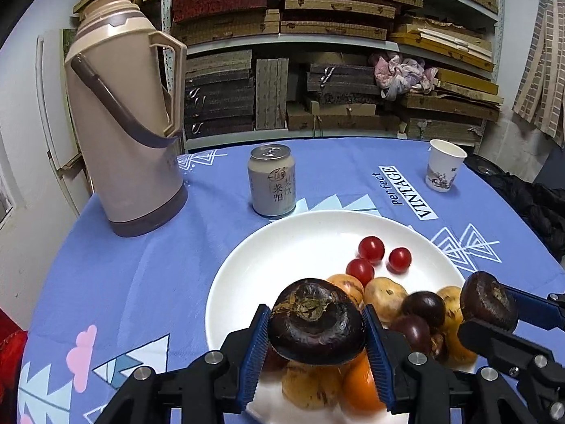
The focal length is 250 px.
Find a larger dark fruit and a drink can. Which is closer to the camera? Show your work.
Larger dark fruit: at (316, 320), depth ≈ 10.5 cm
Drink can: at (272, 180), depth ≈ 30.6 cm
Depths: 10.5 < 30.6
Closer: larger dark fruit
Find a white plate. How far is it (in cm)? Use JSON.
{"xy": [242, 279], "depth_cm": 24.1}
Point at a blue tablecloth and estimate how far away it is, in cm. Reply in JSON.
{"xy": [132, 275], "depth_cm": 26.1}
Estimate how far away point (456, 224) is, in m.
0.354
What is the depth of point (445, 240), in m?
0.327
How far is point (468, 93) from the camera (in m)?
1.021
